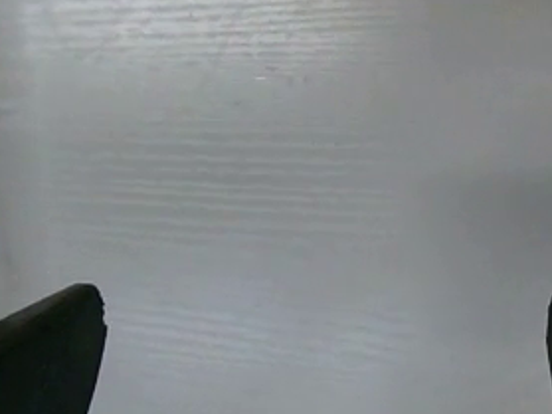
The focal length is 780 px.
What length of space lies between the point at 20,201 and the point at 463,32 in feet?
0.635

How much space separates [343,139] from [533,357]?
0.105m

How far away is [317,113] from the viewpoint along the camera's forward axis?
28.3 cm

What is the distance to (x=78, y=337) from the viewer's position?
14.2cm

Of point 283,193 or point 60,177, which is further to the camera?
point 60,177

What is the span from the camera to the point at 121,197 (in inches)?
12.51

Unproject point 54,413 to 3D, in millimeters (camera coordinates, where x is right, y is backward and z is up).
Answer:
(-36, -131, -34)

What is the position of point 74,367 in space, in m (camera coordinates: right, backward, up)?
(-0.035, -0.140, -0.028)

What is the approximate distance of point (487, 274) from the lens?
0.902 ft

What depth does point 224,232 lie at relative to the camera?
306 mm

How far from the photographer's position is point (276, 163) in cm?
29.3

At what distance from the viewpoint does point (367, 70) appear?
0.273 m

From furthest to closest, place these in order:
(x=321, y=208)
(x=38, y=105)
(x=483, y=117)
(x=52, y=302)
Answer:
(x=38, y=105) → (x=321, y=208) → (x=483, y=117) → (x=52, y=302)

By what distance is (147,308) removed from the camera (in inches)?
12.83

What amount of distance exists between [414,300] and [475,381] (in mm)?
38

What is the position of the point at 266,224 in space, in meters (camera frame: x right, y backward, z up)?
(-0.003, -0.299, -0.007)

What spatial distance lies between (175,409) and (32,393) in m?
0.218

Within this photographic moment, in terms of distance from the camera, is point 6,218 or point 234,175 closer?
point 234,175

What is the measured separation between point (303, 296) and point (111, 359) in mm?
93

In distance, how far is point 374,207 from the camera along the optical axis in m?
0.284

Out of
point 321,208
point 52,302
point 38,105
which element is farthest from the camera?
point 38,105

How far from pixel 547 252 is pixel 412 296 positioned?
2.04 inches

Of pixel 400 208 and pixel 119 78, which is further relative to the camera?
pixel 119 78
